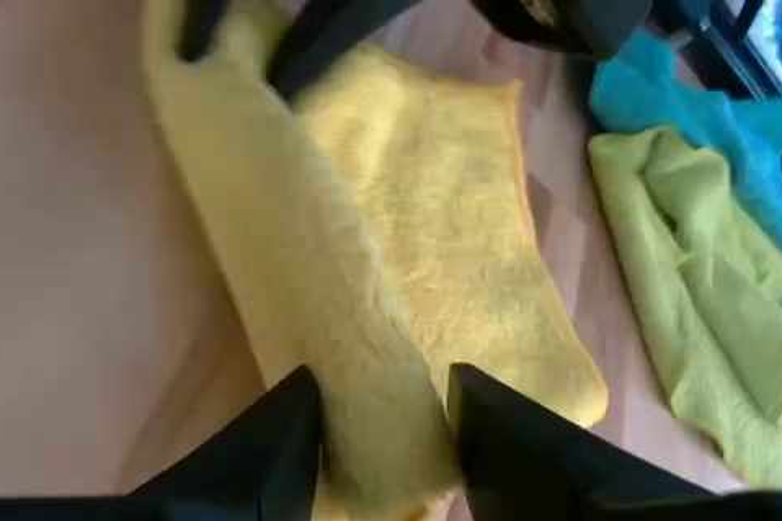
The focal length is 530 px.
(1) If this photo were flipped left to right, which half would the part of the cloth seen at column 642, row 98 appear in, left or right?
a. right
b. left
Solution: b
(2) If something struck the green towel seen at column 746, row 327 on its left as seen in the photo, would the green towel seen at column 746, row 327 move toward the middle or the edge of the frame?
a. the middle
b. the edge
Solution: b
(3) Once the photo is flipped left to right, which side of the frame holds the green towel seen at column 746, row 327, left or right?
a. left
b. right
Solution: a
